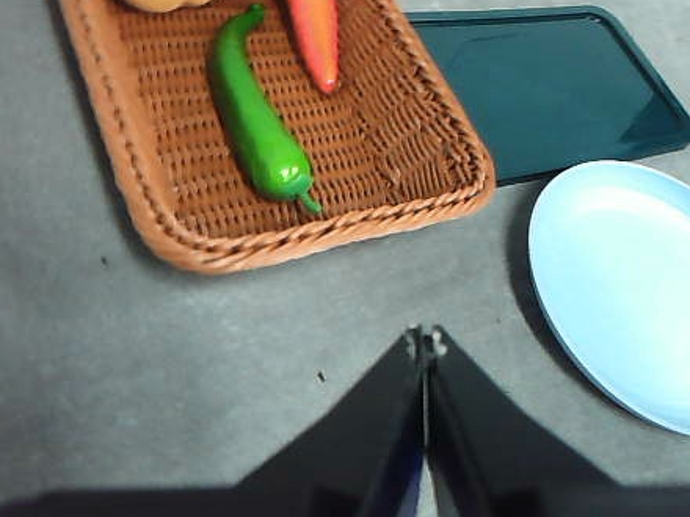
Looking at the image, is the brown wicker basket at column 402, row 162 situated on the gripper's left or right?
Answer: With the gripper as reference, the brown wicker basket at column 402, row 162 sits to the left.
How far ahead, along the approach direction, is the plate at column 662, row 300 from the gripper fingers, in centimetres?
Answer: Along the gripper's pointing direction, the plate at column 662, row 300 lies ahead of the fingertips by 30.9 centimetres.
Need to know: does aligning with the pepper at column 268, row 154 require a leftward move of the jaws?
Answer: Yes
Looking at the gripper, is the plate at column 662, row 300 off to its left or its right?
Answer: To center on the plate at column 662, row 300, the arm must translate right.
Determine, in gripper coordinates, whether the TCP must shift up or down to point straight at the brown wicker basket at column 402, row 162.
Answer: In the end effector's frame, pointing straight at the brown wicker basket at column 402, row 162 requires the gripper to move down.
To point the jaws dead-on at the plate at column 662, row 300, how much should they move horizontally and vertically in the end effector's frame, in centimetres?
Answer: Aligning the claw with the plate at column 662, row 300 in the gripper's own frame takes 15.8 centimetres to the right and 15.4 centimetres down.
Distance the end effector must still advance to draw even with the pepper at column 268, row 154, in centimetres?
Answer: Measured along the approach axis, the fingertips are short of the pepper at column 268, row 154 by 24.7 centimetres.
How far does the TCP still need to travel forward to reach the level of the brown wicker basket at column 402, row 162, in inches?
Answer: Measured along the approach axis, the fingertips are short of the brown wicker basket at column 402, row 162 by 12.0 inches.
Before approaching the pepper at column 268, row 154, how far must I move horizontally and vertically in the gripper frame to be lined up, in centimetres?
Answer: The in-plane displacement from the gripper axis to the pepper at column 268, row 154 amounts to 8.3 centimetres to the left and 3.4 centimetres down.
